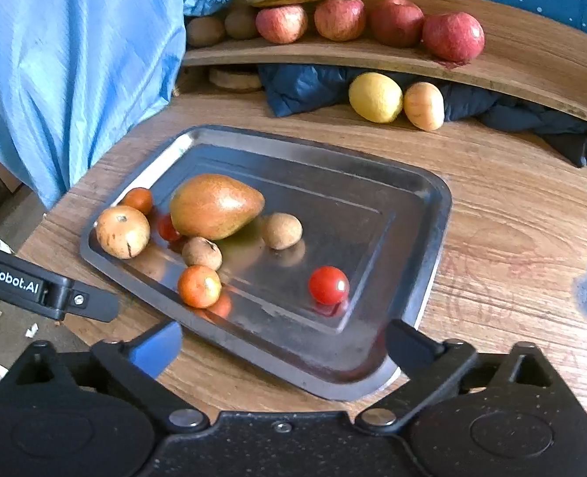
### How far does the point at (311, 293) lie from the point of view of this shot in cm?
20.9

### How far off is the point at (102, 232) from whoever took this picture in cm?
23.4

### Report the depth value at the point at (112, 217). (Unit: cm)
24.0

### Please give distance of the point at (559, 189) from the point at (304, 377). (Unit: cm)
29.3

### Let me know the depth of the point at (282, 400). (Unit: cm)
17.6

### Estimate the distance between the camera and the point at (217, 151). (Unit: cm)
33.8

